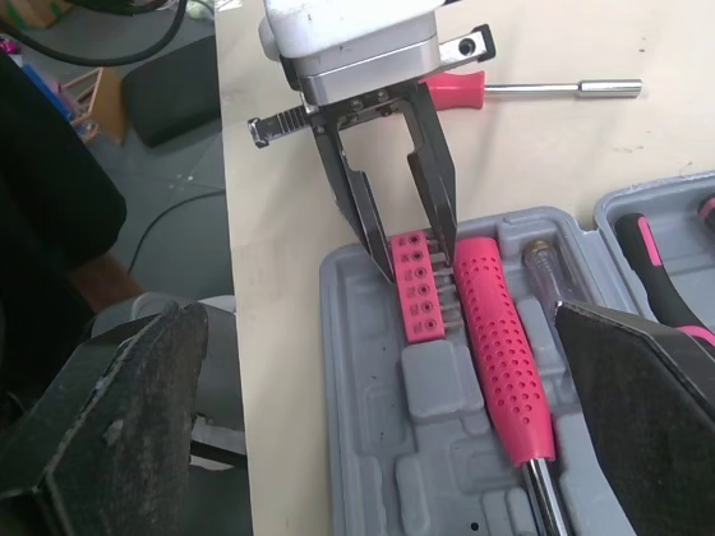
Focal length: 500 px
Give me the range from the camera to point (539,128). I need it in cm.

29.7 cm

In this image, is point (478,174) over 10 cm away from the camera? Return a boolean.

True

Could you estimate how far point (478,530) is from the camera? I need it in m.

0.172 m

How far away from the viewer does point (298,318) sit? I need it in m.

0.247 m

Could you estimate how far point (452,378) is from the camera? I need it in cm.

19.6 cm

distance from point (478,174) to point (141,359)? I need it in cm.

24.4 cm

